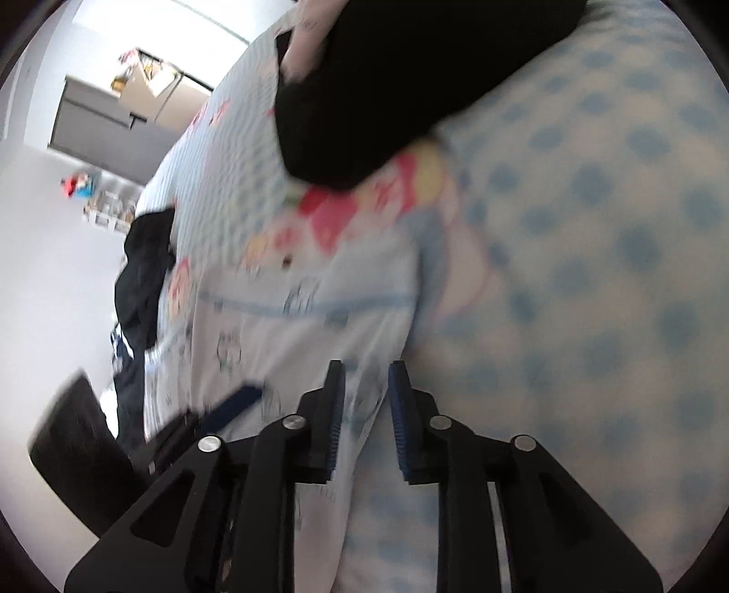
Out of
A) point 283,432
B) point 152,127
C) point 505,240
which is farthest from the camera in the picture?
point 152,127

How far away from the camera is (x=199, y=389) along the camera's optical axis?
8.99 inches

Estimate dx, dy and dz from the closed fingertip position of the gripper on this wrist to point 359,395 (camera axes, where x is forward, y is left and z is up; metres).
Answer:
(0.001, 0.003, -0.012)

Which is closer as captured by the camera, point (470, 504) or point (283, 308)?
point (470, 504)

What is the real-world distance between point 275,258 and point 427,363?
152 mm

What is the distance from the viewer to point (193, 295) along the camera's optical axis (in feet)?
1.068

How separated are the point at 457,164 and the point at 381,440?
0.491ft

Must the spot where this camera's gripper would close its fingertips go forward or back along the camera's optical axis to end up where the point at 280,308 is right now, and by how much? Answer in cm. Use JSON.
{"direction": "forward", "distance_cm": 6.1}

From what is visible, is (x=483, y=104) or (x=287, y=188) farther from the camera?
(x=287, y=188)

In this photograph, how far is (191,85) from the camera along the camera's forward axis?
120.8cm

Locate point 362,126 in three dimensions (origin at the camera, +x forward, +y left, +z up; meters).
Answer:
(0.147, 0.000, 0.102)

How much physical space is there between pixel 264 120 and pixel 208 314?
285 mm

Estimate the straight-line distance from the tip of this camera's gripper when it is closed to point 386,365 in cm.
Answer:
1.1

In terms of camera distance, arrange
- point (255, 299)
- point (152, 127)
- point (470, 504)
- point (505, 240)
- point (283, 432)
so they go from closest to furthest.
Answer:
point (470, 504)
point (283, 432)
point (505, 240)
point (255, 299)
point (152, 127)

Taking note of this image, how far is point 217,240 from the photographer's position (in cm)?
31.0

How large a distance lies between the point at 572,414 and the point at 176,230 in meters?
0.671

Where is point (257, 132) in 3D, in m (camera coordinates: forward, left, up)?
(0.326, 0.150, 0.232)

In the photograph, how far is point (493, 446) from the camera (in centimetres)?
6.9

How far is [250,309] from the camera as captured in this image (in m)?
0.215

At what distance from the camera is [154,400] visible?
1.111 ft

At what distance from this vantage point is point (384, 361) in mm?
128

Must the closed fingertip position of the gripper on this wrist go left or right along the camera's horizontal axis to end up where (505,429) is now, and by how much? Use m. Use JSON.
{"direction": "right", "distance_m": 0.054}

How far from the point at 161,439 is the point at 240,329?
11.5cm

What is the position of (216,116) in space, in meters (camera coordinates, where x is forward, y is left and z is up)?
(0.611, 0.428, 0.525)

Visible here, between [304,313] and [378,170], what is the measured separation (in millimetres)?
104

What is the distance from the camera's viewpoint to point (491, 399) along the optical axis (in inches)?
3.79
